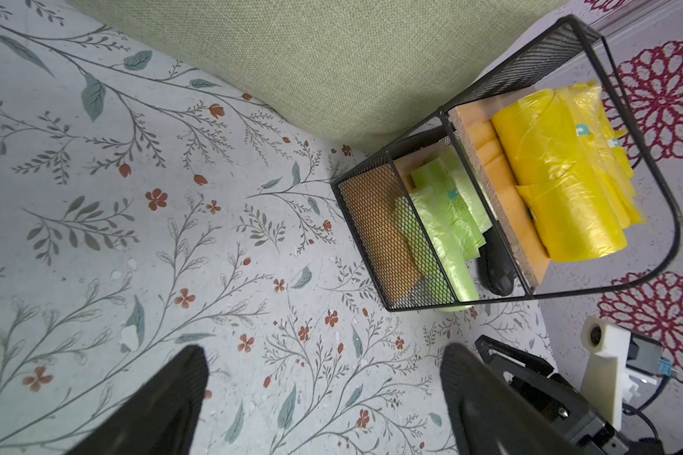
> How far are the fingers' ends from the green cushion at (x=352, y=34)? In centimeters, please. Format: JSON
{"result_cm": 20.2}
